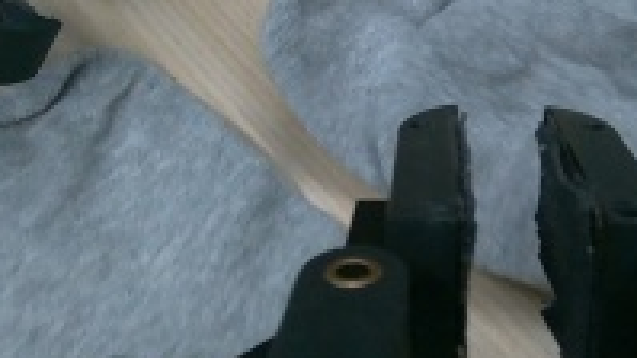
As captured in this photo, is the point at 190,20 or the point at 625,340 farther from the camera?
the point at 190,20

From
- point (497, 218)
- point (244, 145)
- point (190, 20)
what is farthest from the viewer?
point (190, 20)

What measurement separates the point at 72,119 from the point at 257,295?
6.4 centimetres

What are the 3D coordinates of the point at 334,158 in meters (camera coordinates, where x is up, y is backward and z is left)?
(0.005, -0.165, -0.004)

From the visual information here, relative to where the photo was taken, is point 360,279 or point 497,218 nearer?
point 360,279

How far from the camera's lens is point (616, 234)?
65mm

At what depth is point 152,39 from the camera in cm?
19.2

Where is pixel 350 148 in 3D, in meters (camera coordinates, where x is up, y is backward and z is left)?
(0.007, -0.155, -0.008)

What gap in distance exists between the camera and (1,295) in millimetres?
162

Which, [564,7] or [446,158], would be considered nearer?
[446,158]

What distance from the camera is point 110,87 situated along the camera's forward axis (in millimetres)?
178

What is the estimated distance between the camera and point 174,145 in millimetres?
170

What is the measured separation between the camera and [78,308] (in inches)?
6.21

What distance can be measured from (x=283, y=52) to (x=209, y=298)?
0.177ft

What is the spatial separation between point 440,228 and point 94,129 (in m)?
0.122

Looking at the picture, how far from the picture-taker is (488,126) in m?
0.149

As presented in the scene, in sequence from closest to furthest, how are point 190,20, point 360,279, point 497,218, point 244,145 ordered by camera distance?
point 360,279
point 497,218
point 244,145
point 190,20

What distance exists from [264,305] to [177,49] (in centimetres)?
7.7

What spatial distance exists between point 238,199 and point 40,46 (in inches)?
2.05

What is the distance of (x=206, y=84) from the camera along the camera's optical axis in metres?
0.182

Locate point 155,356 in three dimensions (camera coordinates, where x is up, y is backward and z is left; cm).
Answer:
(-3.5, -14.9, 3.2)

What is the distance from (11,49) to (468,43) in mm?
96

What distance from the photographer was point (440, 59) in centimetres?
15.6
